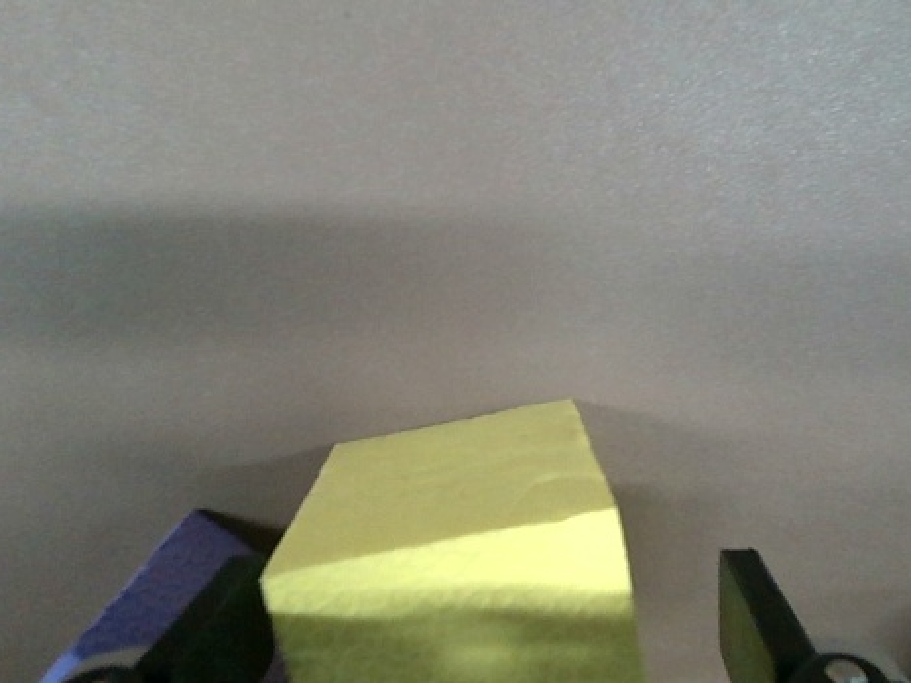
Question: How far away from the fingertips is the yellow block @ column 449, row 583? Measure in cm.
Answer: approx 3.9 cm

